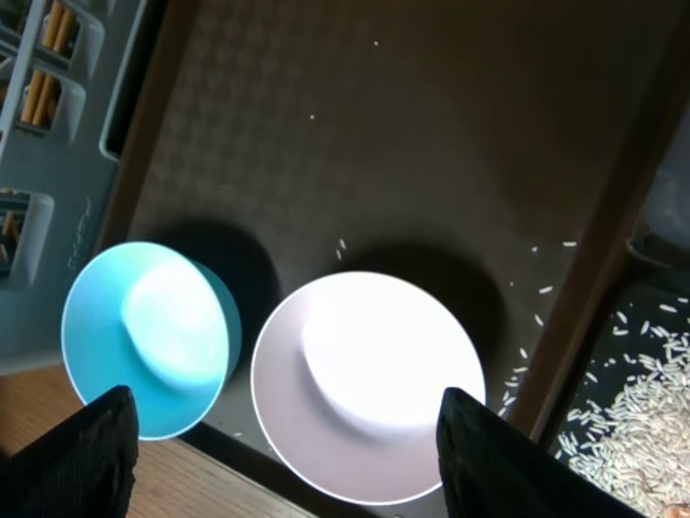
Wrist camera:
Prompt: find the forward offset of the bowl near (x=364, y=350) from the fingertips along the approach axis
(in centimeters)
Response: 15.3

Prompt: What direction, left or right, puts the gripper in line with the bowl near (x=364, y=350)?
Response: right

